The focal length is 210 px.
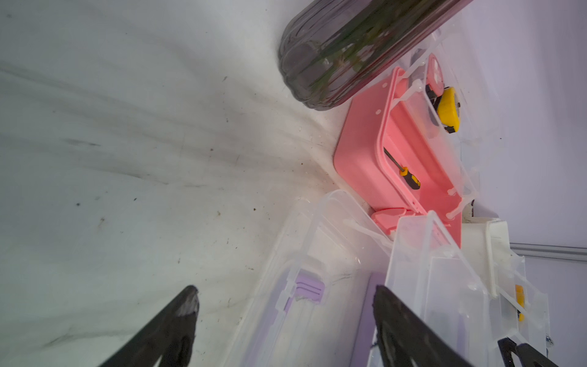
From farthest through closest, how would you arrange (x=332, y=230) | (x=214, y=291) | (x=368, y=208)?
1. (x=368, y=208)
2. (x=332, y=230)
3. (x=214, y=291)

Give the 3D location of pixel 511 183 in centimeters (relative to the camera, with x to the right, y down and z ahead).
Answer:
(57.3, 0.5, 53.1)

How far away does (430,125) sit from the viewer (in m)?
0.309

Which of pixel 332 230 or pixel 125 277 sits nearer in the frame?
pixel 125 277

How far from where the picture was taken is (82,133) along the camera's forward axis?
130 millimetres

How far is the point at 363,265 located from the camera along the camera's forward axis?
28.7 centimetres

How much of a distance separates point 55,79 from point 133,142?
0.050 m

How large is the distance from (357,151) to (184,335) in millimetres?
223

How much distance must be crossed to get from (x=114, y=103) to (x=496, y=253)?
946mm

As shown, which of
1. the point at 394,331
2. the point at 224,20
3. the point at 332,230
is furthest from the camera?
the point at 332,230

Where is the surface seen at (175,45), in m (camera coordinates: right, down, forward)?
(-0.096, -0.106, 0.171)

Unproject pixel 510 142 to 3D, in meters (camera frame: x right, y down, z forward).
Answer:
(0.494, -0.080, 0.458)

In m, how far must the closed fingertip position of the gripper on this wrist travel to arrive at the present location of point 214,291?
0.099

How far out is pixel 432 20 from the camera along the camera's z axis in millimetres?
162

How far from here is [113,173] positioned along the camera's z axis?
137 mm

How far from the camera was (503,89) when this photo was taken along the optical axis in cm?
39.5

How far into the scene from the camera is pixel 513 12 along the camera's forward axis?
0.324m

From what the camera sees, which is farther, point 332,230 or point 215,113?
point 332,230

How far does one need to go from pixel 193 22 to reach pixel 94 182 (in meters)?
0.149

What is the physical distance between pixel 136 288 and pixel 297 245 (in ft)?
0.459

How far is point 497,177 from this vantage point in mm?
532

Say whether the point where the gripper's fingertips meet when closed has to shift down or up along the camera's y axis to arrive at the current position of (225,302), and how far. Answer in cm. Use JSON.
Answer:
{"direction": "down", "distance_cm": 4.4}

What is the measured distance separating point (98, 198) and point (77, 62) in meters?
0.084

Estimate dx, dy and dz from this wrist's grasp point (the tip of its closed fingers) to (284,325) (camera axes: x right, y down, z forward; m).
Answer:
(-0.005, 0.082, 0.105)

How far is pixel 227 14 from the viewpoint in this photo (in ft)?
0.674

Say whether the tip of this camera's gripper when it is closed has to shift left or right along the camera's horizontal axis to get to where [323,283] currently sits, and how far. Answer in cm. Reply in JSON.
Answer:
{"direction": "right", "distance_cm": 3.8}
